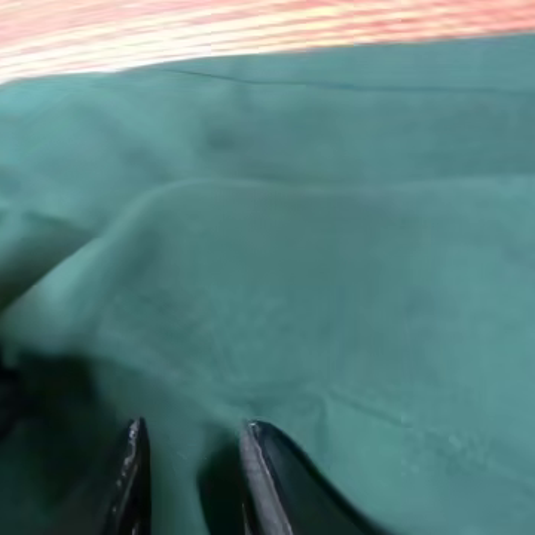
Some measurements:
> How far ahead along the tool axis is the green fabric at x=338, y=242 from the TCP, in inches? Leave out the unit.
1.5
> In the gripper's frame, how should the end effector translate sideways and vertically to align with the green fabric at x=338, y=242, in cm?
3.2 to the right / 2.7 up
